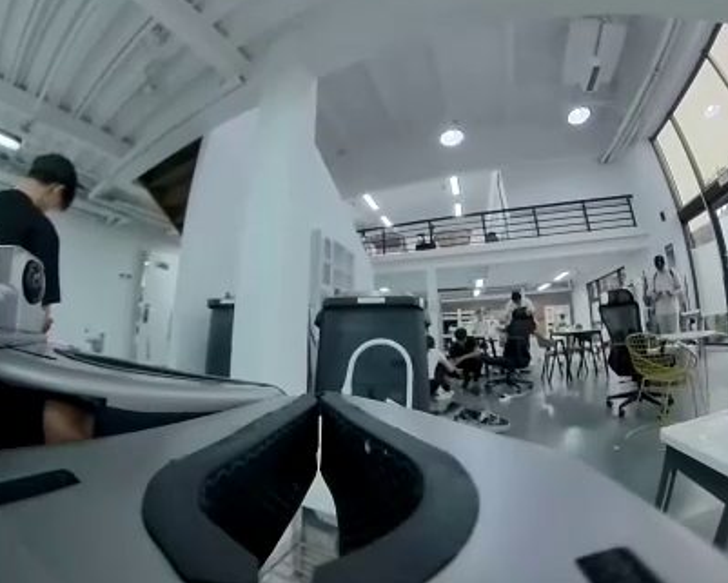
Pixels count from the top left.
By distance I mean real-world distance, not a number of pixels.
distance from the spot at [166, 49] to the spot at [567, 166] is roughly 7.01 m
The picture puts the spot at [540, 207] at a depth of 5.27 m.
The spot at [336, 322] is at a depth of 1.33 m.
From the lens, the spot at [458, 106] is about 4.29 m away.
The spot at [483, 384] has a depth from the camera of 3.69 m.
In camera coordinates, the spot at [166, 49] has a depth of 1.08 m.
